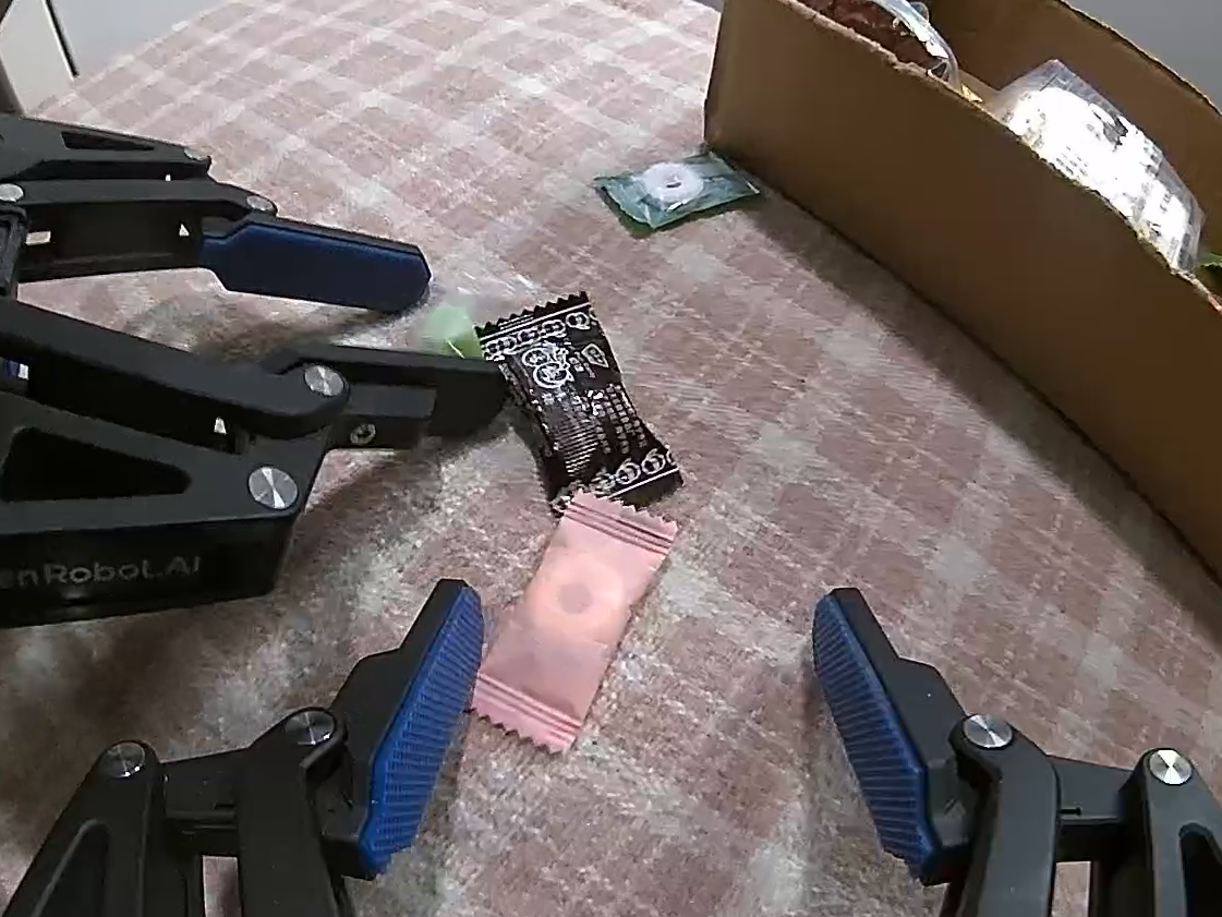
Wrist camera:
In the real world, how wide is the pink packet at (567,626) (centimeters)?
Maybe 2.1 cm.
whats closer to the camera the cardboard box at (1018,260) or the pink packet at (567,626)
I'd say the pink packet.
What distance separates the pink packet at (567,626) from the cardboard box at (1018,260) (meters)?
I'd say 0.134 m.
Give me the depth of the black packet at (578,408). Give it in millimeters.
The depth is 142 mm.
